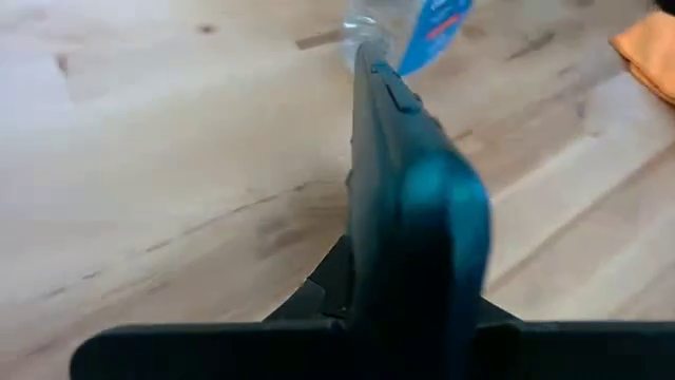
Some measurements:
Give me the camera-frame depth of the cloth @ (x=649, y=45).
Roughly 15 in.
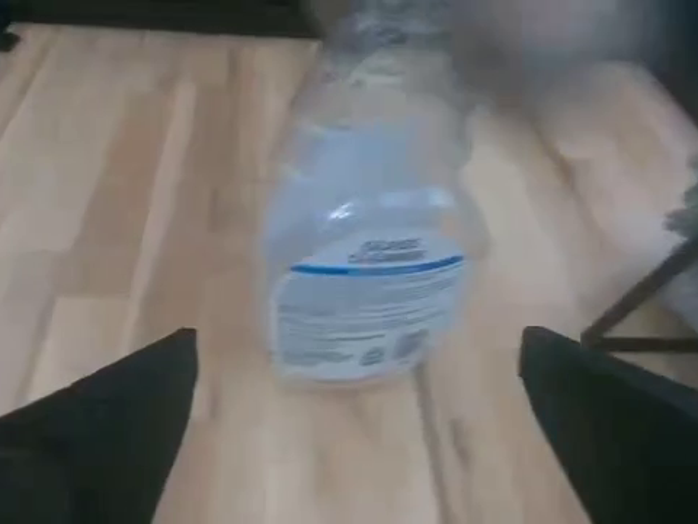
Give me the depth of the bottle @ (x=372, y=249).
Roughly 8 in.
